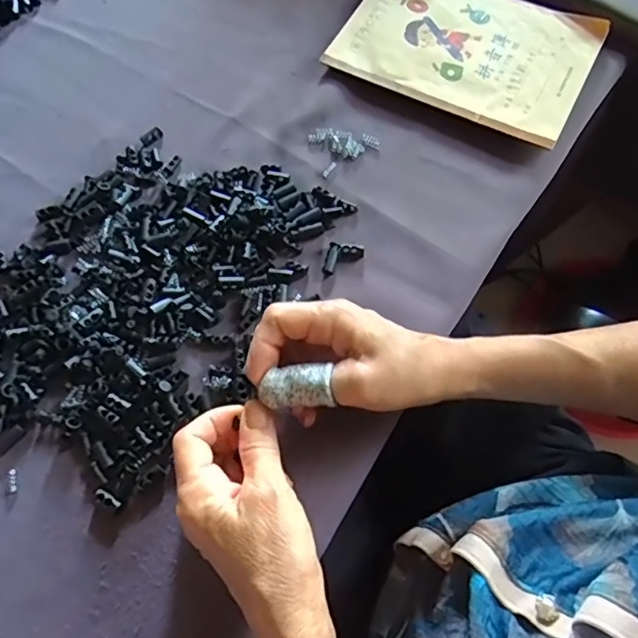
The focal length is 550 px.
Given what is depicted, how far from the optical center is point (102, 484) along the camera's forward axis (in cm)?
35.9

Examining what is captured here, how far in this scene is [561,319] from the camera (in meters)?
0.756

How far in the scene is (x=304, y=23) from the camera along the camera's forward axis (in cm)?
48.9

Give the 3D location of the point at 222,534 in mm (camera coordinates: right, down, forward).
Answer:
(-47, 105, 283)

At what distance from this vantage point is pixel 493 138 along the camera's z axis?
1.410 feet

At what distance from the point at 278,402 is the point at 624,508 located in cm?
21.0

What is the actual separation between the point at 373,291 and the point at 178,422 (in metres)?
0.159

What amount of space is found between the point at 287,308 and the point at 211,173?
0.570ft

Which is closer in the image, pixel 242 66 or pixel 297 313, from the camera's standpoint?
pixel 297 313

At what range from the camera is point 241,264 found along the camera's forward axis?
400 millimetres

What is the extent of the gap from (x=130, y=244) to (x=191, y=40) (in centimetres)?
21.5

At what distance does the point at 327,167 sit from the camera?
16.97 inches

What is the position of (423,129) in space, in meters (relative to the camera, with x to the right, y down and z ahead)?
(0.088, -0.158, 0.443)

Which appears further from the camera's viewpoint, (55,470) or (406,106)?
(406,106)

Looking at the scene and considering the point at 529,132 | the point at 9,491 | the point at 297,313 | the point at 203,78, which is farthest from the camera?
the point at 203,78

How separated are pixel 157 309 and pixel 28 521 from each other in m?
0.149

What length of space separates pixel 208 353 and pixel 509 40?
36.8 cm

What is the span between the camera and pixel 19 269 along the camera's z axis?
1.335 feet

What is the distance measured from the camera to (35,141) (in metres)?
0.459

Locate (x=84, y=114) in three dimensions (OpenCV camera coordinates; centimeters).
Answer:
(-19.8, -17.5, 46.6)

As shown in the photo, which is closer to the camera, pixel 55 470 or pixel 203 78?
pixel 55 470

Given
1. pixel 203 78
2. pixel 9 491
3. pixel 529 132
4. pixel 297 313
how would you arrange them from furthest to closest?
pixel 203 78
pixel 529 132
pixel 9 491
pixel 297 313

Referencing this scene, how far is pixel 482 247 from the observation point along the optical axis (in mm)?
406
